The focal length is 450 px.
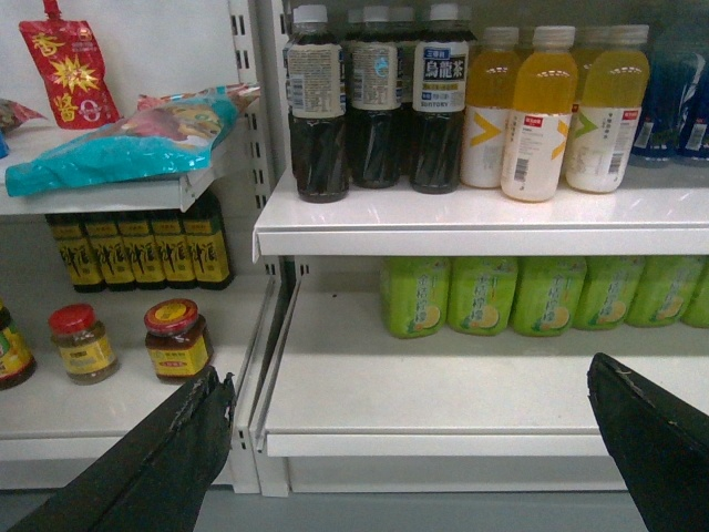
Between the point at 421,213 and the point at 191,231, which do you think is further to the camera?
the point at 191,231

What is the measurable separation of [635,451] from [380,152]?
20.30 inches

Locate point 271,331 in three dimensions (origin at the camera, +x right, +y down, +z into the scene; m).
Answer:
(-0.158, 0.099, 0.782)

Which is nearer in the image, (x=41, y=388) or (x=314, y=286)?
(x=41, y=388)

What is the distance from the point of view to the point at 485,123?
1.759ft

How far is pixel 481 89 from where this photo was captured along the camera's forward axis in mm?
527

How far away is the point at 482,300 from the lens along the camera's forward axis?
69.1cm

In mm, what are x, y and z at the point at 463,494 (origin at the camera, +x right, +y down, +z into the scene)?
(157, 343, 691)

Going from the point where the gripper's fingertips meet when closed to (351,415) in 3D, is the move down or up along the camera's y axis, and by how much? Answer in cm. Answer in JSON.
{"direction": "down", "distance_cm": 16.7}

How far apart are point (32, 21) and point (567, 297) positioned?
884 mm

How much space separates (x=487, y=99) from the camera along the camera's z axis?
0.527 metres

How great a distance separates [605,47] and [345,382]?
538 mm

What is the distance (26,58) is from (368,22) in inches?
22.11

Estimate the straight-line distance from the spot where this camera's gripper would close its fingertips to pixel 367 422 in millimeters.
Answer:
521

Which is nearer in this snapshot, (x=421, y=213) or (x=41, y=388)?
(x=421, y=213)

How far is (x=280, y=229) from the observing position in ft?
1.623

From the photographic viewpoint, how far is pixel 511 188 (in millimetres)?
535

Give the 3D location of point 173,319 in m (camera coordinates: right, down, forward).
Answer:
(-0.257, 0.061, 0.605)

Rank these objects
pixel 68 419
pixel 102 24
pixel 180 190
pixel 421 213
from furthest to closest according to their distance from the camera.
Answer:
pixel 102 24, pixel 68 419, pixel 421 213, pixel 180 190

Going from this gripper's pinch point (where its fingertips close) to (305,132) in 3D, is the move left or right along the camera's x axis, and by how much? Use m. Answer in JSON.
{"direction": "left", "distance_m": 0.074}

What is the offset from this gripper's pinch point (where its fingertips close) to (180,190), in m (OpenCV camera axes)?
(-0.193, -0.109, 0.351)

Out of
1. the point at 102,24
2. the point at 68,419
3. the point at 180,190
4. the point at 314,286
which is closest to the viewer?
the point at 180,190

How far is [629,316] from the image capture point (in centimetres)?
73.6

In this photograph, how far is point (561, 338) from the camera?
2.367ft

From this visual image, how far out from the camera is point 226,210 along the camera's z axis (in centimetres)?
85.3

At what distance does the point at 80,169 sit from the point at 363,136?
0.310 m

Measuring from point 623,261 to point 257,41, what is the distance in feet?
2.197
